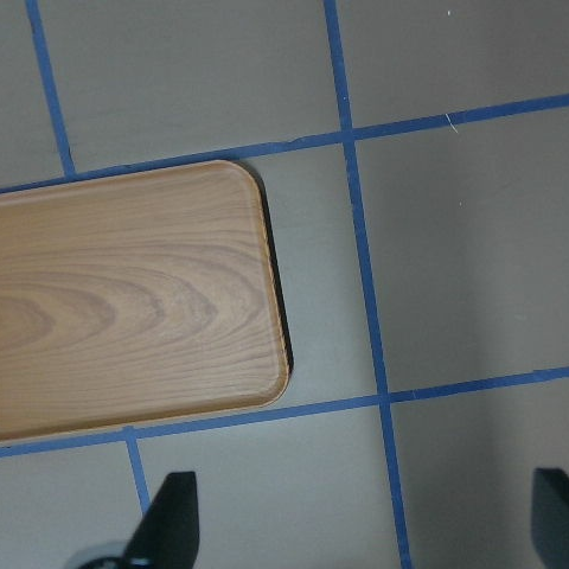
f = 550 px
In the wrist camera view, aligning the jaws with the tray at (108, 301) takes a move of 204 mm left and 6 mm up.
The forward distance from the fingertips along the gripper's axis to the tray at (108, 301) is 336 mm.
